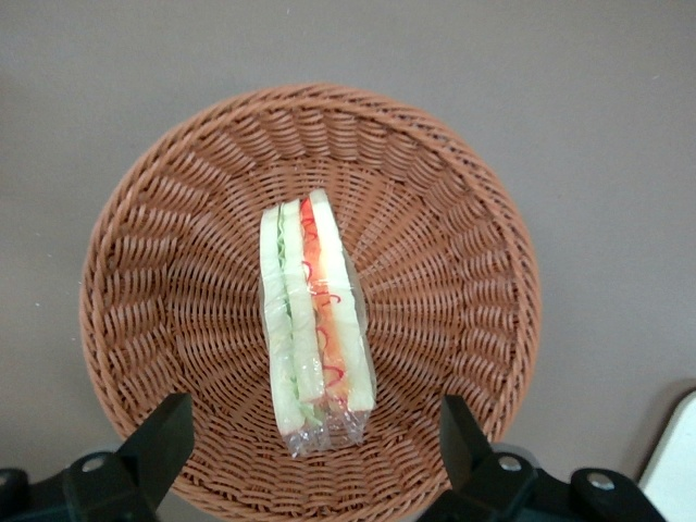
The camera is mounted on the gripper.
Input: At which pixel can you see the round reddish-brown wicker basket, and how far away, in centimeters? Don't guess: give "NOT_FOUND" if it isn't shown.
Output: column 143, row 240, 28 centimetres
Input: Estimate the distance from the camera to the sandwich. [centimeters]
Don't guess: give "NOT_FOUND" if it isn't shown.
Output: 21 centimetres.
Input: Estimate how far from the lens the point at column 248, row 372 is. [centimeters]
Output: Depth: 31 centimetres.
